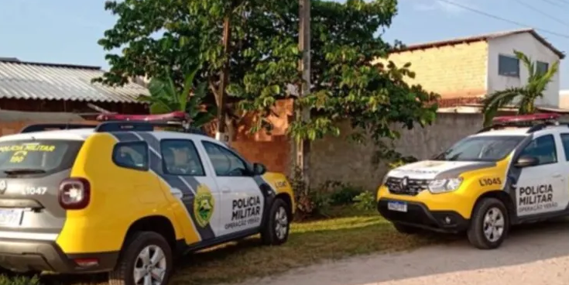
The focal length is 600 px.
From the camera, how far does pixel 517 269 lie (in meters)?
7.20

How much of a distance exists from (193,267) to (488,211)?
13.5 feet

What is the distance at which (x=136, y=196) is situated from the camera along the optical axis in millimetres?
5839

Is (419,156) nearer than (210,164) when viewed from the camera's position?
No

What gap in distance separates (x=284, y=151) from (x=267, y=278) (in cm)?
667

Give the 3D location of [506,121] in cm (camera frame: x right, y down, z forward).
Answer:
(389, -36, 1028)

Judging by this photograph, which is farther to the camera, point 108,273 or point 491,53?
point 491,53

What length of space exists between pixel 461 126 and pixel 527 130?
7082 mm

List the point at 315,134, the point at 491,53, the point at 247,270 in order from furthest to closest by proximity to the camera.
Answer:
the point at 491,53, the point at 315,134, the point at 247,270

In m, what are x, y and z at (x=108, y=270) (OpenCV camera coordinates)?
(-1.61, 1.18, 5.57)

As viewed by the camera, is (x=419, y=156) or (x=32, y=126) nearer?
(x=32, y=126)

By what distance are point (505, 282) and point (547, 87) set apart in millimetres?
24261

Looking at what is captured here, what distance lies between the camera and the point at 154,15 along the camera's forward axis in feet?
43.9

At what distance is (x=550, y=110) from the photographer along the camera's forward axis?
935 inches

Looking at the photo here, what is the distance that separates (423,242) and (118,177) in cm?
506

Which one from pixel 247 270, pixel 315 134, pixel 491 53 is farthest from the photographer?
pixel 491 53

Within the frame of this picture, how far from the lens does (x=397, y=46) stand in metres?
13.7

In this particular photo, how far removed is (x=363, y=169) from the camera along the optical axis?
46.0ft

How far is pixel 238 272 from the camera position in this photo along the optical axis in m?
7.22

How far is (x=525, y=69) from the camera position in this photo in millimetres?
27579

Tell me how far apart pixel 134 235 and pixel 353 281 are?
2.48 m

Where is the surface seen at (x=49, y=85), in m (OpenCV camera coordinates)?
(-5.70, -1.38, 14.86)

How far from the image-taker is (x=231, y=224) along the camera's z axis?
746 centimetres
